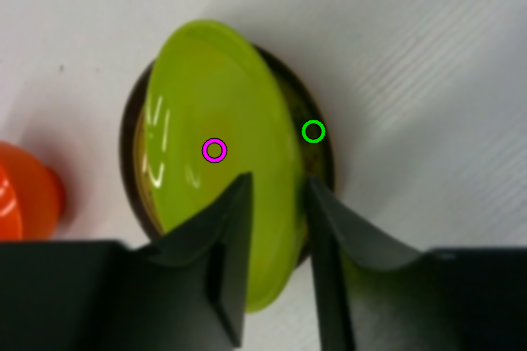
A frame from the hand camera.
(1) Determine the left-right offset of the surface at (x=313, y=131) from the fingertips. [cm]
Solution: right by 1.9 centimetres
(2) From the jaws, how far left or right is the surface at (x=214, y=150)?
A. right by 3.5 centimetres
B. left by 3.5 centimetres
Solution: B.
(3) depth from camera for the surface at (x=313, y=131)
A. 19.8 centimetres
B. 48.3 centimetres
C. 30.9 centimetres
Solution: A.
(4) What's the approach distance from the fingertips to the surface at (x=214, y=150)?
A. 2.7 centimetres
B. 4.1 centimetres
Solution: B.
